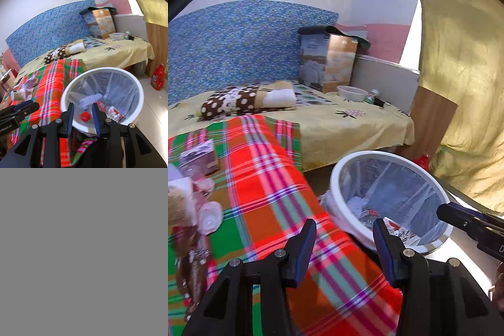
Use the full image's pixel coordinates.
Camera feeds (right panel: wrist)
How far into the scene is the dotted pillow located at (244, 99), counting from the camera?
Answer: 57.8 centimetres
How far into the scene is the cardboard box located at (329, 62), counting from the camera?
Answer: 99.2 centimetres
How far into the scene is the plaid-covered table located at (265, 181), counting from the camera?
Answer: 21.6 centimetres
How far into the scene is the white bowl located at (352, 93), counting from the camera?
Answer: 102.7 centimetres
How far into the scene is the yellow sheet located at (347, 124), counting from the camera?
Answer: 68.6 centimetres
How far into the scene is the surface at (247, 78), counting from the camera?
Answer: 103.5 centimetres
